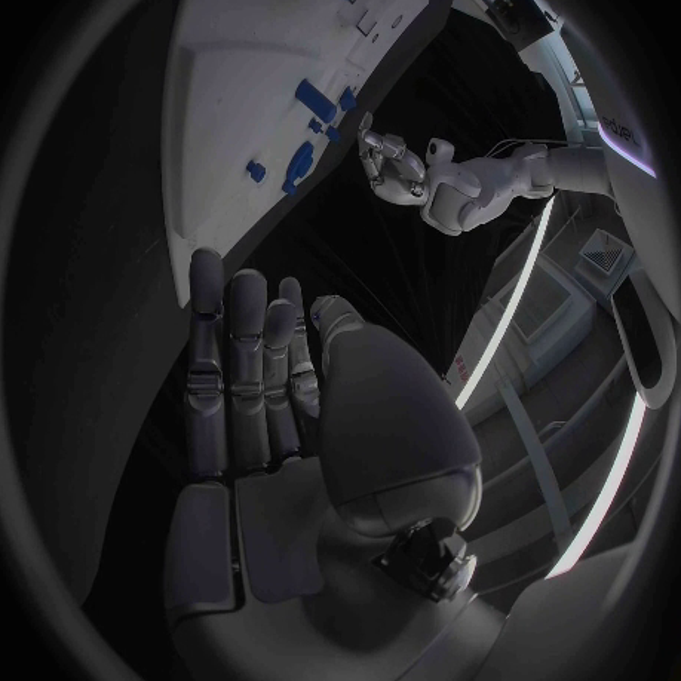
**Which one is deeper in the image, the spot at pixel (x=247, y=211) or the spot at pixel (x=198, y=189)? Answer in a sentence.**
The spot at pixel (x=247, y=211) is farther.

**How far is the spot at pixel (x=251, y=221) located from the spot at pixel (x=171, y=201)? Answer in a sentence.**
It's about 0.185 m.

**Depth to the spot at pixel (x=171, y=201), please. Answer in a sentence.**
It's about 0.093 m away.

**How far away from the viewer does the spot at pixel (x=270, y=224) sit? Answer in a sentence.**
It's 0.386 m away.

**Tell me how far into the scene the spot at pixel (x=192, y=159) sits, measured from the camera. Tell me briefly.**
Around 0.076 m.

